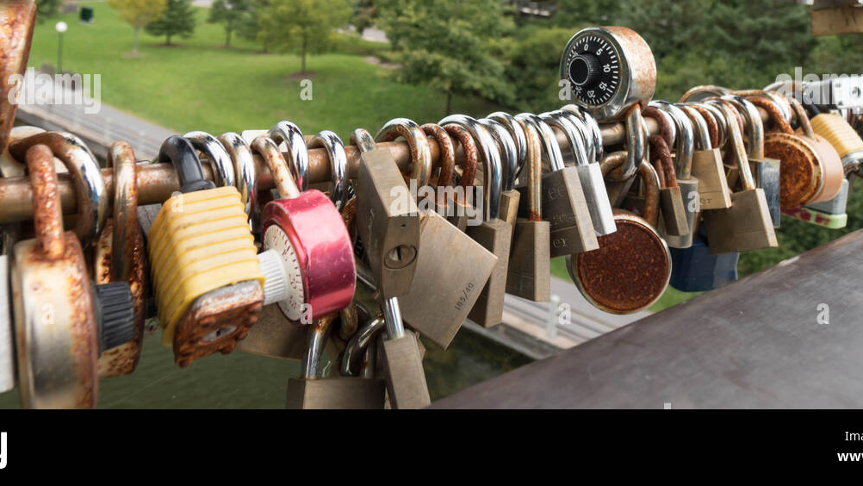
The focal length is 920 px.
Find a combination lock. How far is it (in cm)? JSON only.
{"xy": [608, 71], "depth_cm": 51.0}
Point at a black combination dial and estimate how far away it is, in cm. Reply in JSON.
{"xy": [592, 68], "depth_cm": 51.3}
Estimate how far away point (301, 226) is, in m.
0.327
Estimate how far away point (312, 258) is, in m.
0.325
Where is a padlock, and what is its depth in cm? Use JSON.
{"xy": [59, 303], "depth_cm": 27.0}
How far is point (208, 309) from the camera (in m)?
0.294
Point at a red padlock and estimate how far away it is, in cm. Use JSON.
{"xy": [302, 246], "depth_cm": 32.5}
